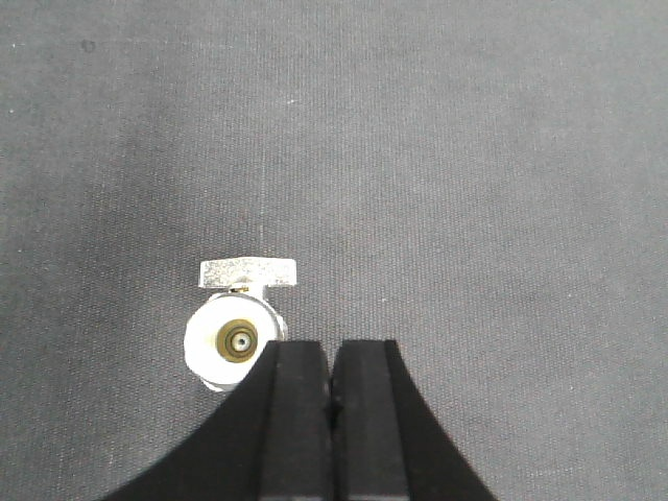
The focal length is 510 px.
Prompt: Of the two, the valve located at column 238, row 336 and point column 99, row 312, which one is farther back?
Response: point column 99, row 312

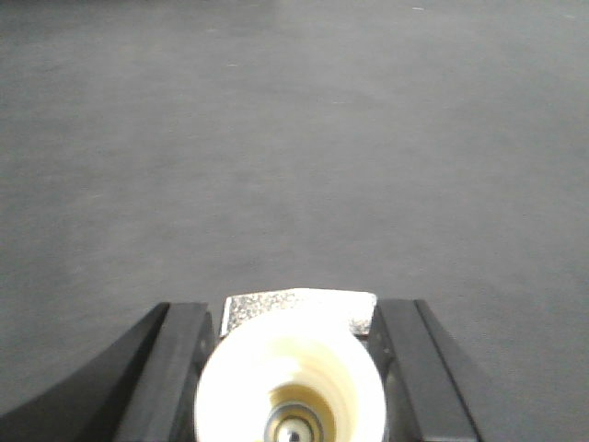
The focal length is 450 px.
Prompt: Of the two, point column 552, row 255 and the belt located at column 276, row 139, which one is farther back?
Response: the belt located at column 276, row 139

